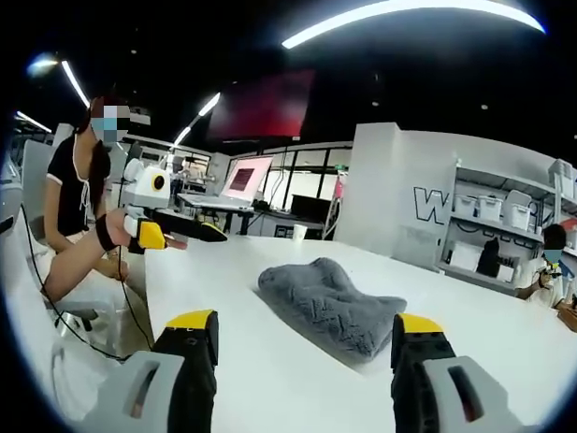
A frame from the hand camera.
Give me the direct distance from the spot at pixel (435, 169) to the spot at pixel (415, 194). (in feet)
1.6
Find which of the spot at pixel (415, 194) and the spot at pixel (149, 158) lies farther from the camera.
spot at pixel (149, 158)
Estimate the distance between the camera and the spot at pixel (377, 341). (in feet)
0.6
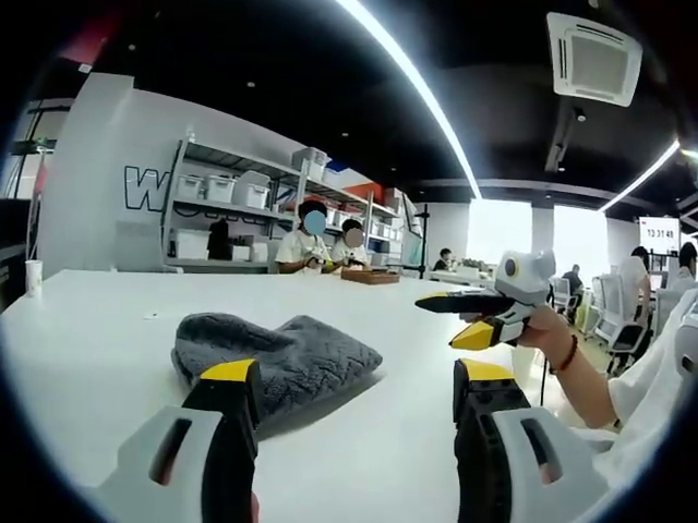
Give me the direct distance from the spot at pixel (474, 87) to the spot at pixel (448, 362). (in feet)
9.8
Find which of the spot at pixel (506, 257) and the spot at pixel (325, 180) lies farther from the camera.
spot at pixel (325, 180)
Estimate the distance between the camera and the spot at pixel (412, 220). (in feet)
7.0
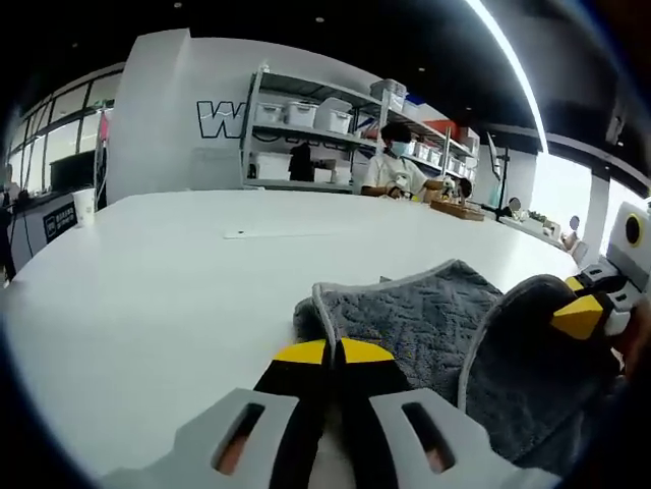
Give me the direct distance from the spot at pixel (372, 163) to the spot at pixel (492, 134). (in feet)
15.2
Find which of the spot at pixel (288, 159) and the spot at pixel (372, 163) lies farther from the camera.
spot at pixel (288, 159)
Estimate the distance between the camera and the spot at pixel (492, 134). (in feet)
11.7
